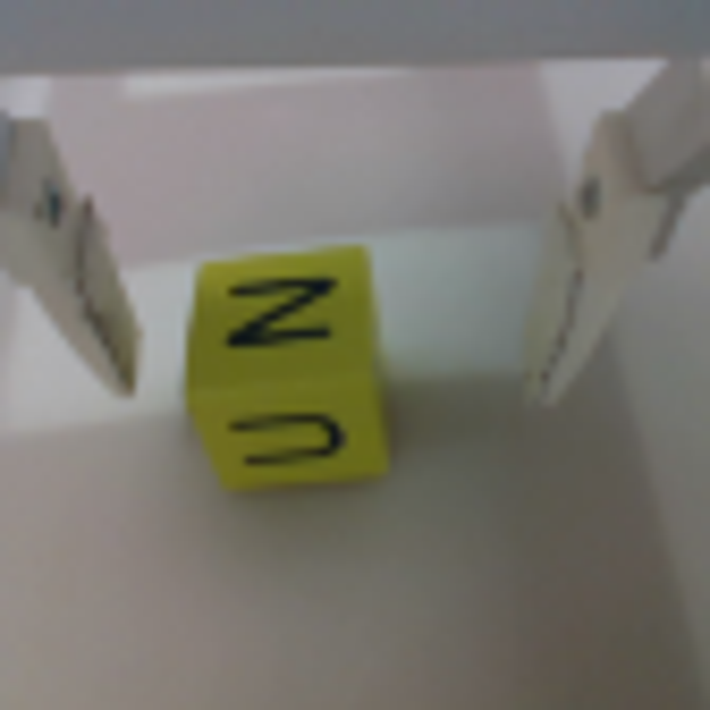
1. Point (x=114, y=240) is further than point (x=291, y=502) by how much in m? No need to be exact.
0.06
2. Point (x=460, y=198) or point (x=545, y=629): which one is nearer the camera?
point (x=545, y=629)
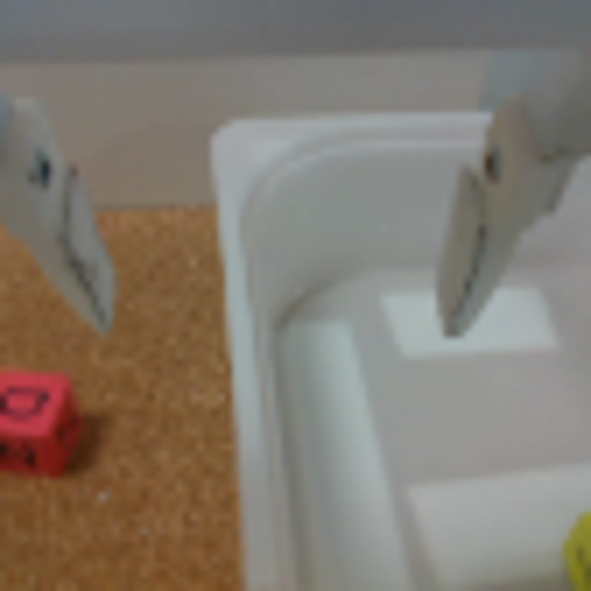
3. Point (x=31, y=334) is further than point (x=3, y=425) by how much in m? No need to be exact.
0.08
